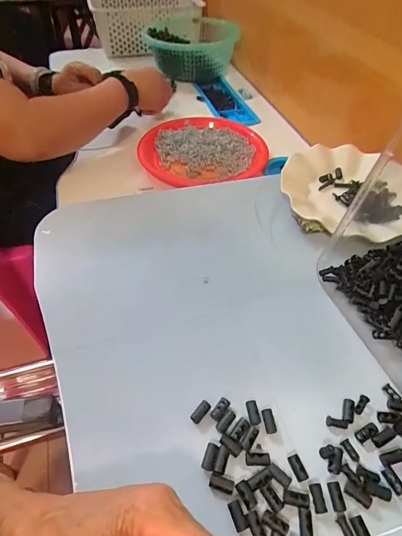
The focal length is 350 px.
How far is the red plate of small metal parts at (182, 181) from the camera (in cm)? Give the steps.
Edges: (137, 159), (264, 141)
Real size: about 23.7 cm
Size in the image = sqrt((264 - 137)^2 + (159 - 141)^2) = 128 px
Depth = focal length * real size / size in the image = 350 * 23.7 / 128 = 64.8 cm
